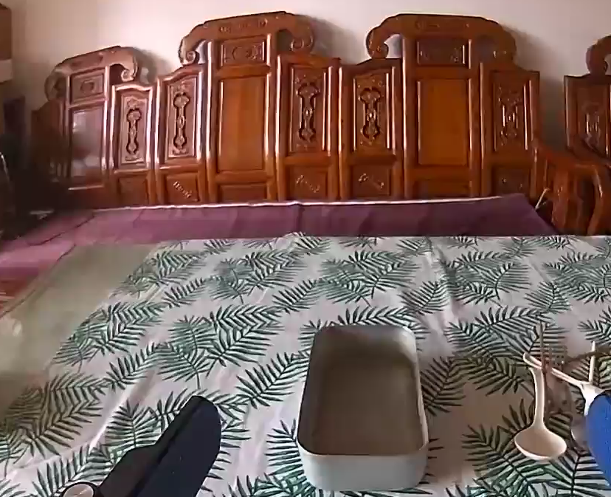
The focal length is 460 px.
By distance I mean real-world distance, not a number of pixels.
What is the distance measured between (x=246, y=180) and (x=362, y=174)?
16.48 inches

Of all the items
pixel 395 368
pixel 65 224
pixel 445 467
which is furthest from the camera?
pixel 65 224

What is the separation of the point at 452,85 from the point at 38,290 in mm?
1374

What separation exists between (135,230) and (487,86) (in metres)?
1.28

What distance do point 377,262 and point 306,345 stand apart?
0.27m

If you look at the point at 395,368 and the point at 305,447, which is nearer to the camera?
the point at 305,447

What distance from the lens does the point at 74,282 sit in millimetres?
866

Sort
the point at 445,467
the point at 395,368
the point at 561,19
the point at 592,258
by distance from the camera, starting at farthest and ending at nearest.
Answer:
the point at 561,19, the point at 592,258, the point at 395,368, the point at 445,467

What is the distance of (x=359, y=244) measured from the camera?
909 mm

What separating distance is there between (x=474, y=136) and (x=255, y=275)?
3.281 ft

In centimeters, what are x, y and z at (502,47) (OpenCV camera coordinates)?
(64.6, -71.1, 135.8)

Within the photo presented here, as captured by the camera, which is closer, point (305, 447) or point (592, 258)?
point (305, 447)

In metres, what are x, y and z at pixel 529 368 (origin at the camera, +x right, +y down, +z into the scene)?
(0.280, 0.153, 0.512)

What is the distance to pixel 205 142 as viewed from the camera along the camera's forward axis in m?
1.62

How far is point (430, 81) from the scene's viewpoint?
4.733 feet

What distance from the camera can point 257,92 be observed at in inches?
61.38

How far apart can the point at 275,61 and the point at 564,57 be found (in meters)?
1.05

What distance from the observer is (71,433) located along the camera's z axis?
0.48 m

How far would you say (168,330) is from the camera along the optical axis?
0.68m

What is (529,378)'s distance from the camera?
1.619 feet

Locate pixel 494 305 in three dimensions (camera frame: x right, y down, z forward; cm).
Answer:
(29.1, 8.8, 65.5)

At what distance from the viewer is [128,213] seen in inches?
63.29
